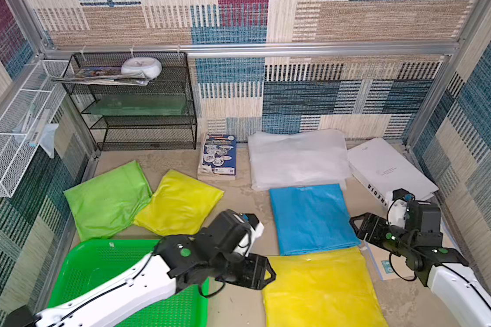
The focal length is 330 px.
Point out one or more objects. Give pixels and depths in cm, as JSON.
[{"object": "black wire shelf rack", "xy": [138, 101], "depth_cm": 108.4}, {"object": "magazine on rack", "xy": [102, 74], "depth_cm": 94.4}, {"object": "white bowl on rack", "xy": [151, 67], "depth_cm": 89.7}, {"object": "blue treehouse book", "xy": [219, 152], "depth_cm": 117.1}]
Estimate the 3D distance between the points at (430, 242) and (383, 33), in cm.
61.4
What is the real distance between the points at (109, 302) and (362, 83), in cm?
98.5
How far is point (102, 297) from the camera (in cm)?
45.7
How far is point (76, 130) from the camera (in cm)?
115.8
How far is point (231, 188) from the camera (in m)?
1.110
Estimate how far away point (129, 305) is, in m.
0.461
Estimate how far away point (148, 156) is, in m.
1.203
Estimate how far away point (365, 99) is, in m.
1.132
